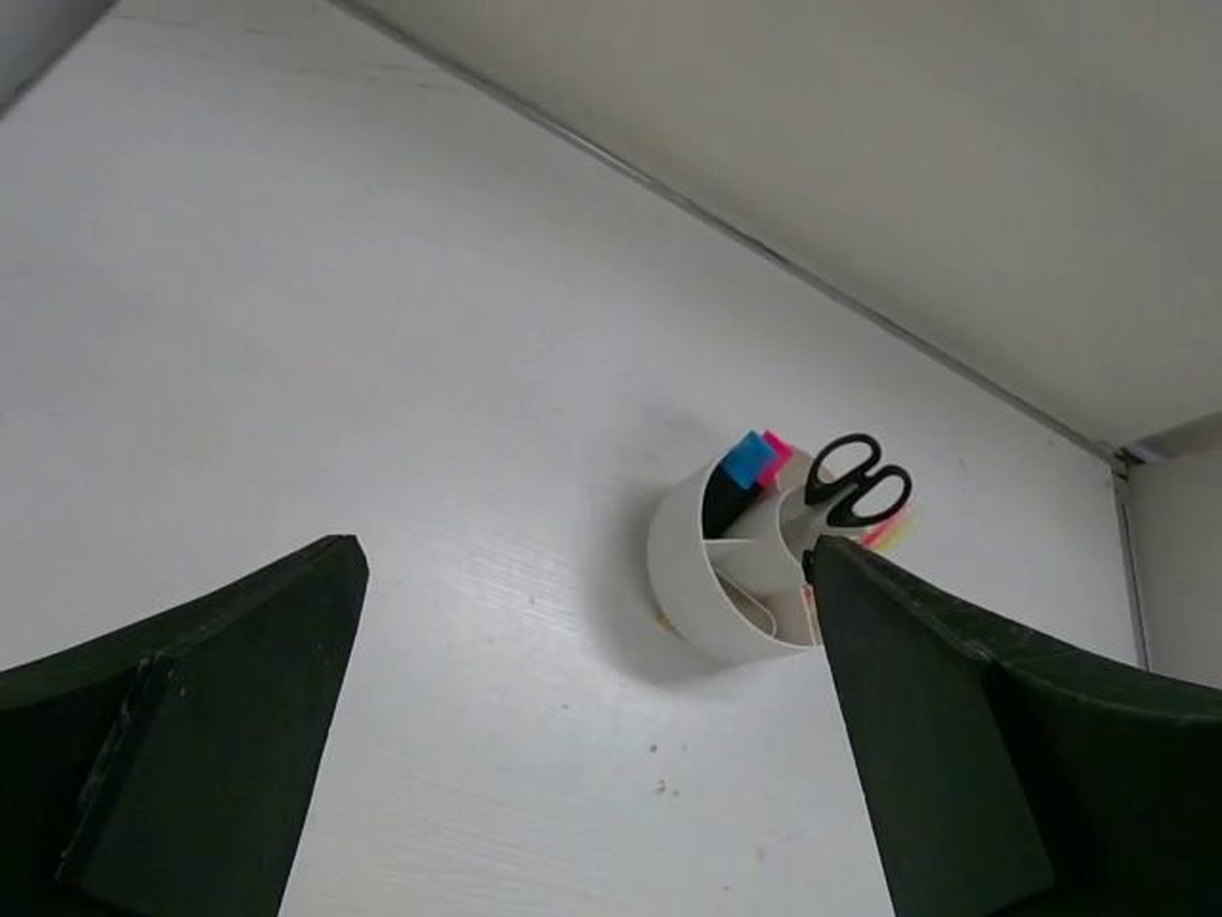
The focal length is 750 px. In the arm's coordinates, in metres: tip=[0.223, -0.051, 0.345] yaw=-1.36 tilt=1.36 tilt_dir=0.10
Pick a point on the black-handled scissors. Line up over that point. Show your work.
Black-handled scissors: pixel (854, 486)
Spot straight below the gripper: (339, 726)
Error right in the picture ≈ 0.282 m
Error up in the picture ≈ 0.146 m
Picture right, in the arm's axes = (cos(yaw), sin(yaw)) = (cos(-1.36), sin(-1.36)) = (0.209, -0.978)
Picture up, in the arm's axes = (-sin(yaw), cos(yaw)) = (0.978, 0.209)
Move = error right × picture right + error up × picture up = 0.282 × (0.209, -0.978) + 0.146 × (0.978, 0.209) = (0.202, -0.245) m
Target = tip + move = (0.223, -0.051) + (0.202, -0.245) = (0.425, -0.296) m
Length of the move = √(0.202² + (-0.245)²) = 0.318 m
Lined up before the move (within 0.02 m)? 0.318 ≥ 0.02, so no
